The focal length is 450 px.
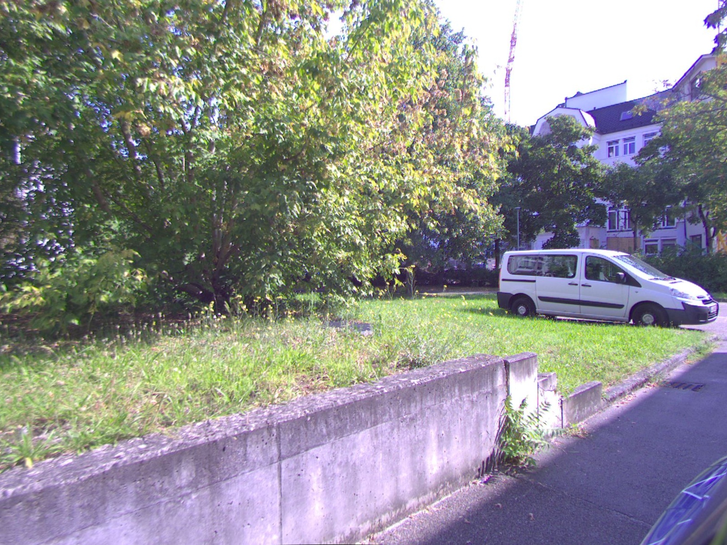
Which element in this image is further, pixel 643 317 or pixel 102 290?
pixel 643 317

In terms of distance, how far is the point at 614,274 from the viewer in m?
12.5

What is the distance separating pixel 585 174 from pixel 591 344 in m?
22.1

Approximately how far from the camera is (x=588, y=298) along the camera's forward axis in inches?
450

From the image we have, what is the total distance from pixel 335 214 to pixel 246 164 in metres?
1.25

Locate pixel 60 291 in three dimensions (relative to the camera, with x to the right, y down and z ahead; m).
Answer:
(-2.43, 0.15, 3.47)

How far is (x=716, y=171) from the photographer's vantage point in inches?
879

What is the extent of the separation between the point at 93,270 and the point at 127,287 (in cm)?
29

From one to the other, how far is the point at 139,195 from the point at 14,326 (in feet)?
6.70

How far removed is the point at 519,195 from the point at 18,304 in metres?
27.1

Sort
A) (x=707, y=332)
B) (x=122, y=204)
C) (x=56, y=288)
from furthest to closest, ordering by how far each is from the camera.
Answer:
(x=707, y=332)
(x=122, y=204)
(x=56, y=288)

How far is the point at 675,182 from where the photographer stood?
25307 mm

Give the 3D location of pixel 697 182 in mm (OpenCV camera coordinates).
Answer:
(17270, -4495, 24547)

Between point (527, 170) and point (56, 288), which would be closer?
point (56, 288)

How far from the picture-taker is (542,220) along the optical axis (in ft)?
87.2

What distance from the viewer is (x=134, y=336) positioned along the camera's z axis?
4.18 metres

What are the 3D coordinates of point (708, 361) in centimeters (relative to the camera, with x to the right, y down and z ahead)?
(525, 131, 728)

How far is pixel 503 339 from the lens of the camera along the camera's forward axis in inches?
264

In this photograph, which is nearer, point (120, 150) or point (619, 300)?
point (120, 150)

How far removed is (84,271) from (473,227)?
1718 cm

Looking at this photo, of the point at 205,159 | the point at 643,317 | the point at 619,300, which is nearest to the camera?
the point at 205,159

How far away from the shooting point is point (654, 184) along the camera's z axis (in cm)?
2542

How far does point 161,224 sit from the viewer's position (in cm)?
483
